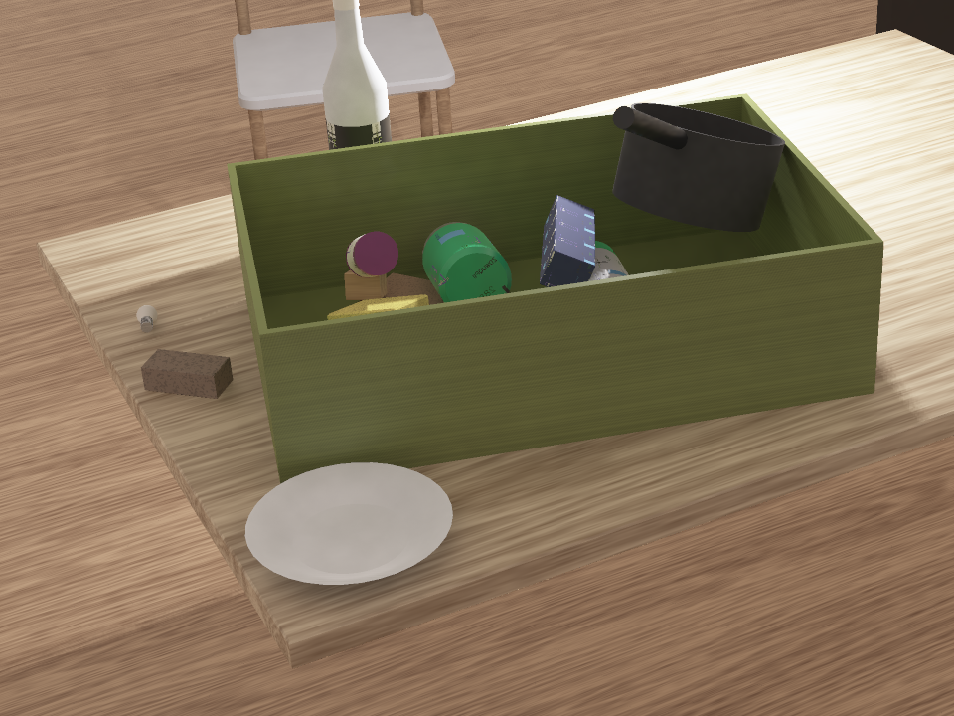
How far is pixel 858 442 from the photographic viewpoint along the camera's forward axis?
5.512 feet

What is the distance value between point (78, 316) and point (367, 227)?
357 millimetres

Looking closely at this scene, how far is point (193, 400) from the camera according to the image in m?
1.823

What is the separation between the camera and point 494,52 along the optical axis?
4.917 m

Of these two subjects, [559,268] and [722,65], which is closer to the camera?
[559,268]

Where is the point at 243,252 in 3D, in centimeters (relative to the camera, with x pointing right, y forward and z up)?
(-23.2, 173.3, 10.5)

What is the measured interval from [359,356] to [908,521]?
1543 millimetres

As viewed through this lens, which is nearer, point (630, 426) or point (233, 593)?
point (630, 426)

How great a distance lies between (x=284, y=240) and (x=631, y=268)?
1.310 feet

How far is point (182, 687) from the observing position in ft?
8.664

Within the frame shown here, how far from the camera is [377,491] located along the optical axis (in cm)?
163.9

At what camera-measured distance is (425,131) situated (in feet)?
13.033

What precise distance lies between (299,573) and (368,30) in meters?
2.416

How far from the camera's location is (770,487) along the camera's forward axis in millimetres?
1647

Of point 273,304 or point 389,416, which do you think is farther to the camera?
point 273,304

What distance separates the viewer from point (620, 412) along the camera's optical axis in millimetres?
1704

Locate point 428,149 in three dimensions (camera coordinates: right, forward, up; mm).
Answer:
(-54, 1957, 234)
